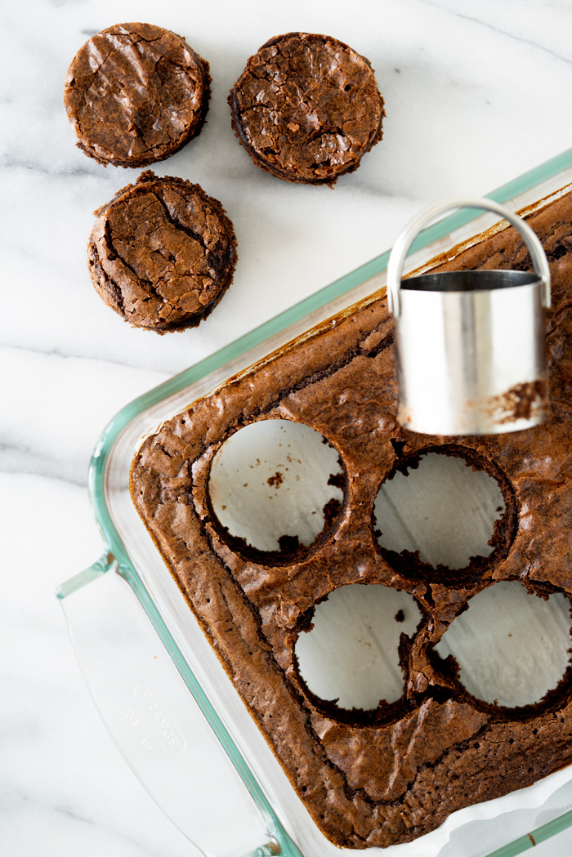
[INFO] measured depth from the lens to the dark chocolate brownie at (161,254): 34.6cm.
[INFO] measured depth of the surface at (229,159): 37.1cm.
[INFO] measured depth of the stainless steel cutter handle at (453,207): 27.5cm.
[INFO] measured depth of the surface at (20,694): 40.2cm.
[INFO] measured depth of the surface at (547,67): 36.8cm.
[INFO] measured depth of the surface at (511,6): 36.7cm.
